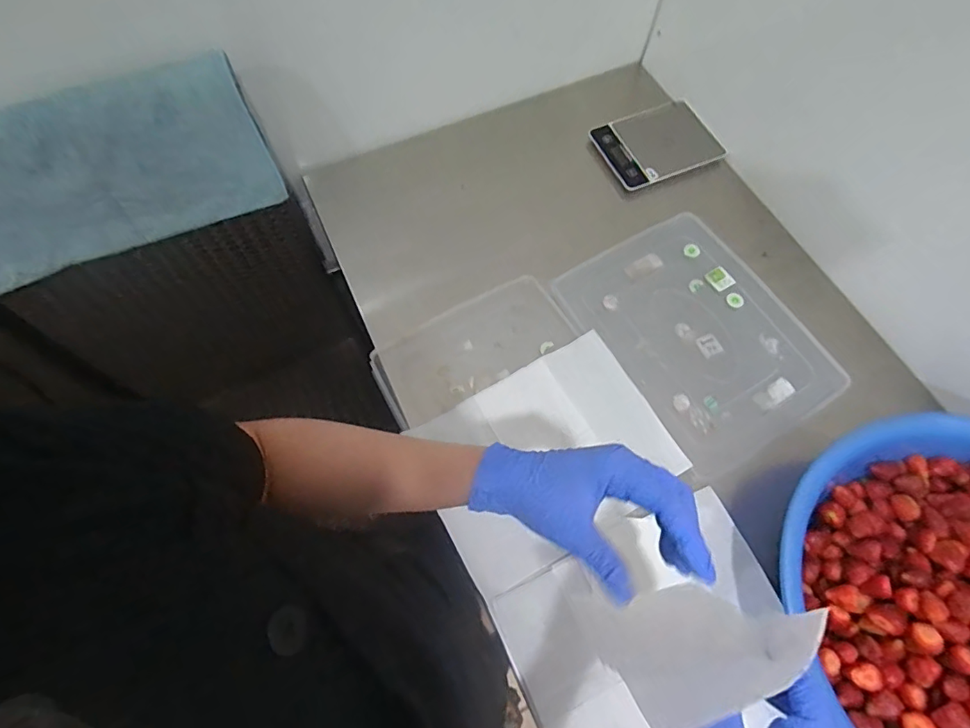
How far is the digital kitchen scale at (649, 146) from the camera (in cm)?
88.0
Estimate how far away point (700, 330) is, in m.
0.743
